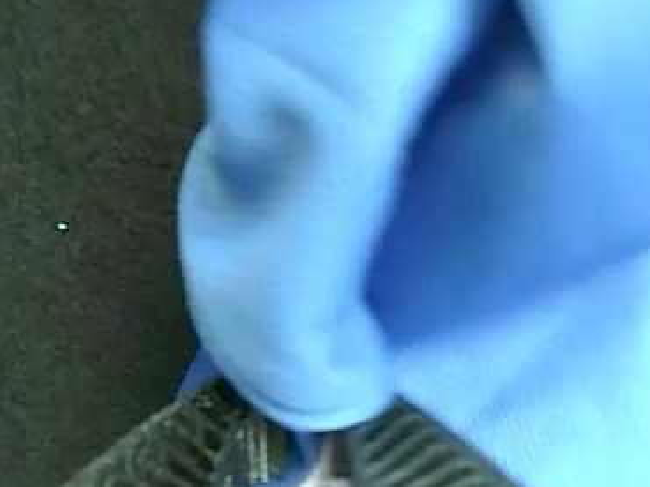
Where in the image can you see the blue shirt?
(544, 126)

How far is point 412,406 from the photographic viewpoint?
11.5 centimetres

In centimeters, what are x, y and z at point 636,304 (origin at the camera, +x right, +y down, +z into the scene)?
(4.7, 0.9, 12.1)

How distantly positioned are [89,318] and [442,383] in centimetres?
6.2

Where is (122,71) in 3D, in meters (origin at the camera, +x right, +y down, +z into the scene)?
(-0.034, -0.029, 0.137)

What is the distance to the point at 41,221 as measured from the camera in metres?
0.140

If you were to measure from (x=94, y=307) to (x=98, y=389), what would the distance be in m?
0.014

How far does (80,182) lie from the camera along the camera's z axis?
0.139 metres

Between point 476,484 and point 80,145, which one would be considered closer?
point 476,484

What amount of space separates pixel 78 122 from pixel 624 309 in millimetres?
94

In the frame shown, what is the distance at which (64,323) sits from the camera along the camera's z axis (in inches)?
5.57

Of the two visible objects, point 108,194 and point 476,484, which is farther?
point 108,194

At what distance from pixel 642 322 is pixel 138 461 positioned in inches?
2.96

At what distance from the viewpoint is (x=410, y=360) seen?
0.123 metres

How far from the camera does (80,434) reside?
14.3 cm

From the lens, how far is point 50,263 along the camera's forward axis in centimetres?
14.1

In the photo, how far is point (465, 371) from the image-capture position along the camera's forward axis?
4.85 inches
